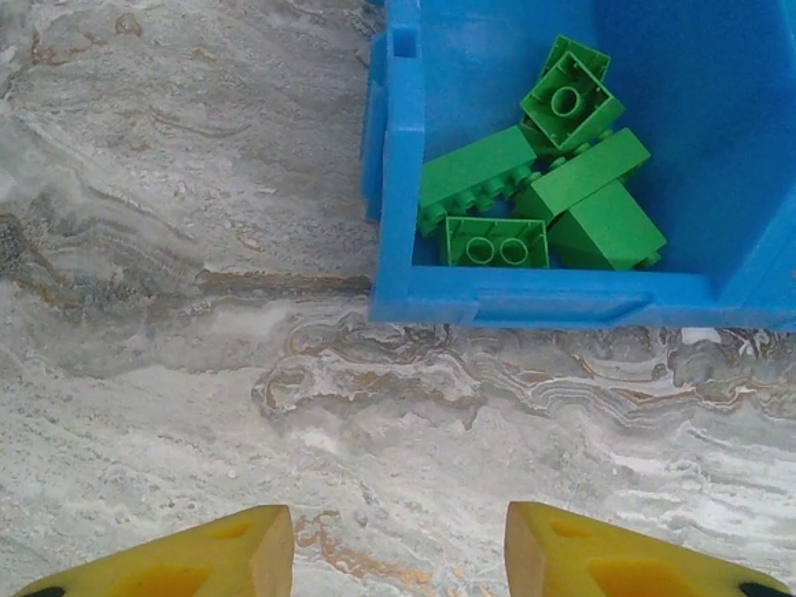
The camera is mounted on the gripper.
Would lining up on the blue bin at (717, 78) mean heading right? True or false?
true
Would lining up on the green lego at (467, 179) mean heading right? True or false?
true
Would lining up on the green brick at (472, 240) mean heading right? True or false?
true
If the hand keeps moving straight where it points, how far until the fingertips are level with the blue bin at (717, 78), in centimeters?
Approximately 17.7 cm.
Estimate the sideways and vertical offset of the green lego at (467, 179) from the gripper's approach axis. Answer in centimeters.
Move the gripper 3.2 cm right and 2.8 cm up.
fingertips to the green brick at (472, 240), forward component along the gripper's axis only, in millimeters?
Estimated 175 mm.
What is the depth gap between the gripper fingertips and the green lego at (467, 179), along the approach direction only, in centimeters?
It's 18.5 cm.
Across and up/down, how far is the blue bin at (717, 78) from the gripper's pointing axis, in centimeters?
In the gripper frame, pointing the fingers straight at the blue bin at (717, 78) calls for a shift of 13.2 cm right and 7.1 cm up.
